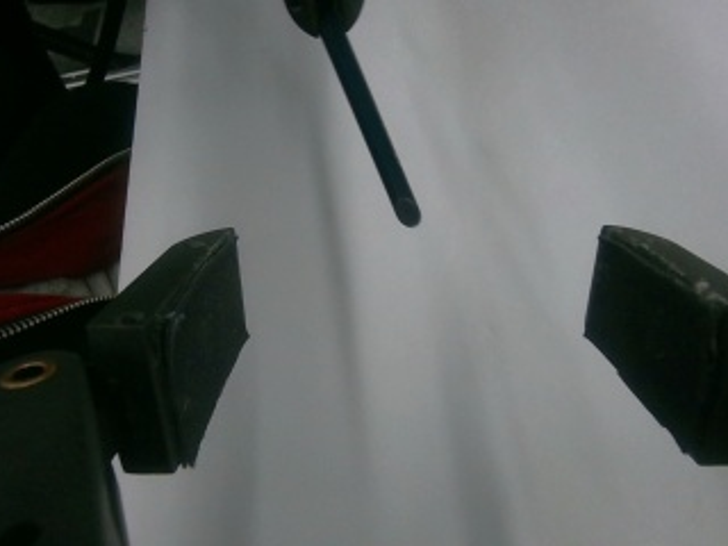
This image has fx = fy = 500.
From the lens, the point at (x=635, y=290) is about 8.7 cm away.
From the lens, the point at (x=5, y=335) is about 18.7 cm away.
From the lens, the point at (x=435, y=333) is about 18.8 cm away.
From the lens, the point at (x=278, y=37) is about 27.3 cm away.
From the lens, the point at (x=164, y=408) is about 7.2 cm away.
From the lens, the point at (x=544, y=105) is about 22.6 cm away.
